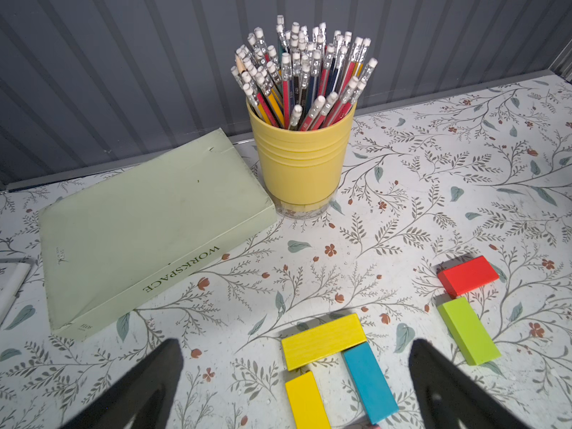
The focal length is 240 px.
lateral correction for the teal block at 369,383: right
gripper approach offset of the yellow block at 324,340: 11 centimeters
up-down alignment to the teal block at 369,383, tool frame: down 16 centimeters
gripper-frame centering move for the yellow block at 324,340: right 3 centimeters / down 15 centimeters
